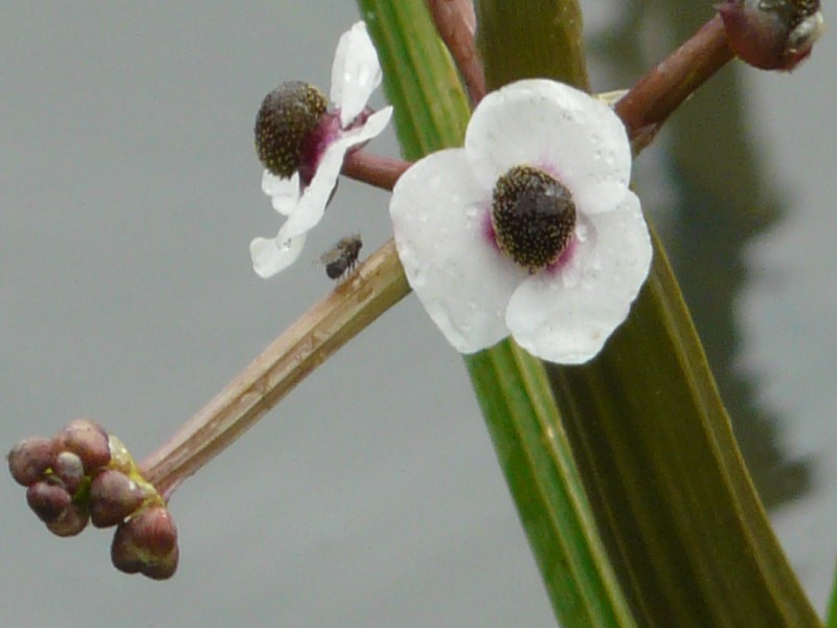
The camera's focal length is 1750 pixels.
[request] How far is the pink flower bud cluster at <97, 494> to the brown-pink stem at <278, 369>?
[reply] 0.02 m.
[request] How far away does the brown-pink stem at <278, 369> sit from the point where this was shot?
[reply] 0.15 m.
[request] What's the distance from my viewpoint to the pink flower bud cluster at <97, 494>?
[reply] 0.14 m.
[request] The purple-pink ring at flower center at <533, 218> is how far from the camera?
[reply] 0.14 m.
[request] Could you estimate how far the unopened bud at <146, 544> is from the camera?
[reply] 0.14 m.
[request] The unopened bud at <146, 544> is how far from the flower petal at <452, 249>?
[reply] 0.04 m.
